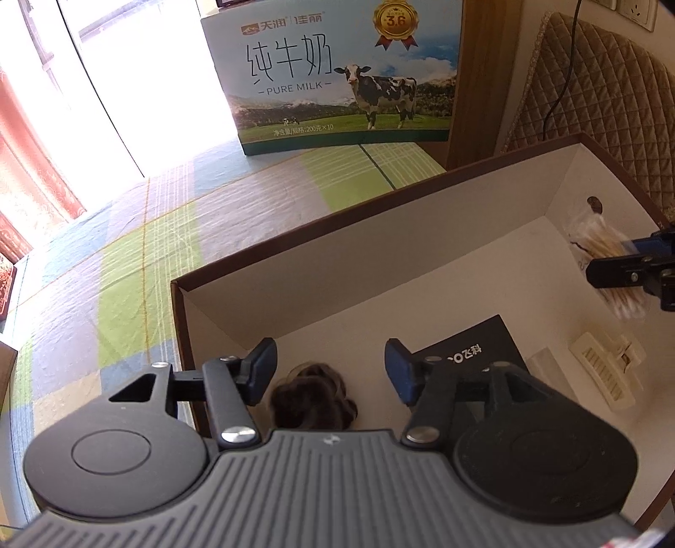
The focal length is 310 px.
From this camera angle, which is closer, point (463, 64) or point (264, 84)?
point (264, 84)

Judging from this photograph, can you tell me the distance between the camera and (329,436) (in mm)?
60

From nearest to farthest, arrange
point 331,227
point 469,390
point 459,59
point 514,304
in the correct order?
point 469,390, point 331,227, point 514,304, point 459,59

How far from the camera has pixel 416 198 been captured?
0.18 meters

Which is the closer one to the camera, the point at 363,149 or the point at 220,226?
the point at 220,226

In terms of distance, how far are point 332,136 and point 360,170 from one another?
6.2 centimetres

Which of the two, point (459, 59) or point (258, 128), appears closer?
point (459, 59)

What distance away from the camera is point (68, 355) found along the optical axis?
263 mm

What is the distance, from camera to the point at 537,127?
0.53 metres

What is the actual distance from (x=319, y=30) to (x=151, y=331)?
1.150ft

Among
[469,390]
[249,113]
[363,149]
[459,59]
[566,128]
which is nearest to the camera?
[469,390]

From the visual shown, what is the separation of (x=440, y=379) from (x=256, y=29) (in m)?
0.34

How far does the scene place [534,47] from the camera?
1.526 feet

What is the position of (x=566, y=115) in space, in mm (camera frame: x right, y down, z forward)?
(481, -314, 451)

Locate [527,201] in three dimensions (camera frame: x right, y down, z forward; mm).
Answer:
(181, -62, 245)

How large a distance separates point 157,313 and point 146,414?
26.0cm

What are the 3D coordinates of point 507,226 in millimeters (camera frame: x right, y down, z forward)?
(170, -40, 269)

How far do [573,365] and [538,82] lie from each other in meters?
0.58

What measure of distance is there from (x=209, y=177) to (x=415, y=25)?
315mm

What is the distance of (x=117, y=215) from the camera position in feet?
1.24

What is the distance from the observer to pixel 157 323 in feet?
0.91

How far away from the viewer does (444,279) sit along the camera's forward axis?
10.52 inches

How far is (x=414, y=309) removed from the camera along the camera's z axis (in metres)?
0.26
